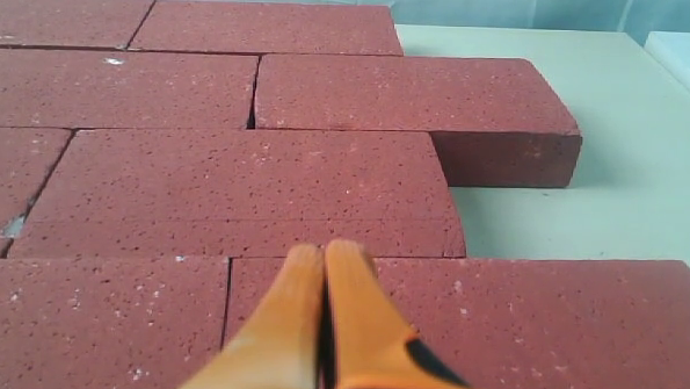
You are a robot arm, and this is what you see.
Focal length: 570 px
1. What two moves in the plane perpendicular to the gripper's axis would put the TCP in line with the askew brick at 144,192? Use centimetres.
The gripper should go 10.5 centimetres left and 7.7 centimetres down.
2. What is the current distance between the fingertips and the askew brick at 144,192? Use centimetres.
I'd put it at 24.0 centimetres.
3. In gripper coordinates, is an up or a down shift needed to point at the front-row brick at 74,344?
Shift down.
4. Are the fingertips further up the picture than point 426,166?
No.
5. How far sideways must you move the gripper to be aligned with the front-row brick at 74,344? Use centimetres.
Probably 10.8 centimetres left.
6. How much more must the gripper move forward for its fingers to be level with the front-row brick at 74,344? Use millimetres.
Roughly 101 millimetres.
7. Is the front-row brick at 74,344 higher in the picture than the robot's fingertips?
No.
